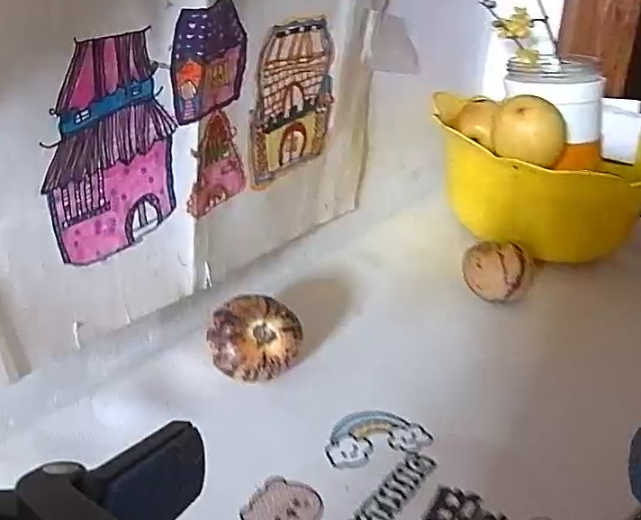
What's the z-distance of point (16, 420) from the camera in mm? Number only. 314
So how far away from us is point (206, 67) in this picture in mm? Number only. 340
Does point (409, 412) lie beyond 300 millimeters of the camera? Return a boolean. True
Estimate the distance between the camera and point (164, 482). (in mm) Number only. 117
Distance of point (271, 54) from the lens in mm? Number only. 390
